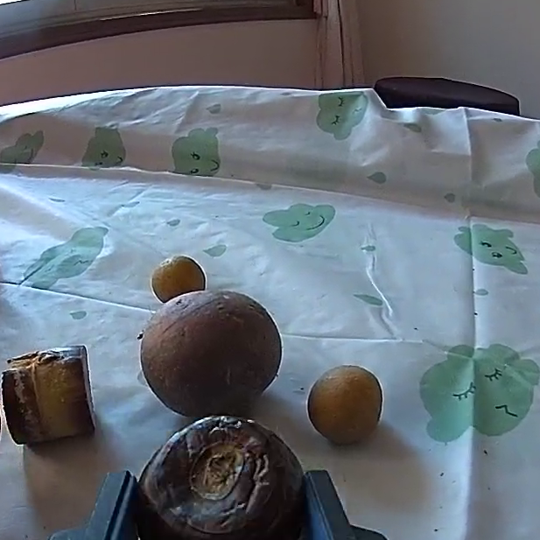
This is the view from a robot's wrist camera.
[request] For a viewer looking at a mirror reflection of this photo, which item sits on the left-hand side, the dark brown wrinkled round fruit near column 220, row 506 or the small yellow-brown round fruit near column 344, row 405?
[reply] the small yellow-brown round fruit
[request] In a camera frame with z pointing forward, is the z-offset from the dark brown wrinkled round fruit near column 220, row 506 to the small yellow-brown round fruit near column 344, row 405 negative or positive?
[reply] positive
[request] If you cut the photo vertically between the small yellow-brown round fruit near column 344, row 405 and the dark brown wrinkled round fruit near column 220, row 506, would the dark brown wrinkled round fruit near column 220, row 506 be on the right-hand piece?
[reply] no
